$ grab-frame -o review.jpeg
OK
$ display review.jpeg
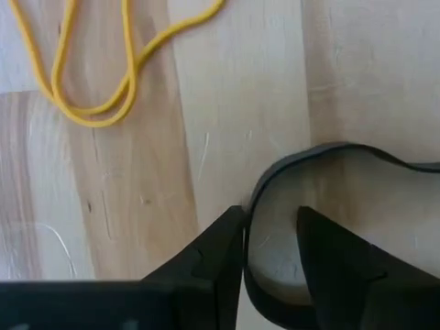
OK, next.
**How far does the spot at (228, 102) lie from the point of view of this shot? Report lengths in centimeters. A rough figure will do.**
Close to 10 centimeters.

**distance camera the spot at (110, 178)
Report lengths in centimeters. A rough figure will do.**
I'd say 11 centimeters.

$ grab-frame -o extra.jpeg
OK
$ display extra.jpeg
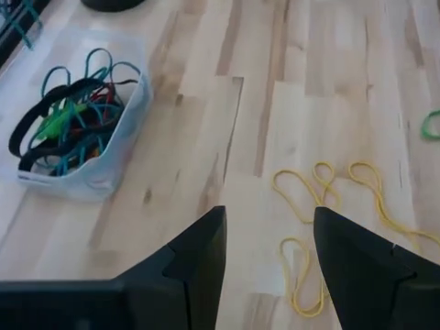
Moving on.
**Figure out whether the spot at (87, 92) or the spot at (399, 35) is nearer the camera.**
The spot at (87, 92) is the nearer one.

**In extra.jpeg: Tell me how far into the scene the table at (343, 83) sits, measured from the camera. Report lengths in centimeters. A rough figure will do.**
The camera is 41 centimeters from the table at (343, 83).

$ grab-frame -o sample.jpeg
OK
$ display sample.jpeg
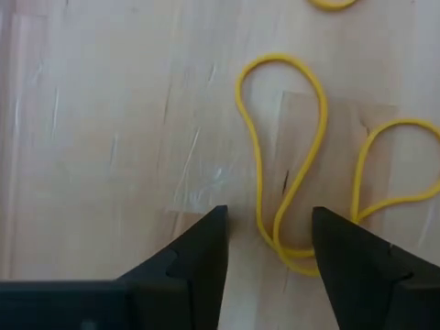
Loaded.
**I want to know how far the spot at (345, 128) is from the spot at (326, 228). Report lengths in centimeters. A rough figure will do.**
4 centimeters or so.

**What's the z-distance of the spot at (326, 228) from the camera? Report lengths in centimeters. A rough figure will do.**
Its depth is about 9 centimeters.

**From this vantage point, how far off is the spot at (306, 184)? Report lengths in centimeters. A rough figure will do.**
Roughly 11 centimeters from the viewpoint.

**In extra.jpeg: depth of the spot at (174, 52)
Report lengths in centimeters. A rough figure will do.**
Approximately 46 centimeters.

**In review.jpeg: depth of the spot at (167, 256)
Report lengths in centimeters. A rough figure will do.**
11 centimeters or so.

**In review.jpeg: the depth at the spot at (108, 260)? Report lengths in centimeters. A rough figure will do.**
I'd estimate 12 centimeters.

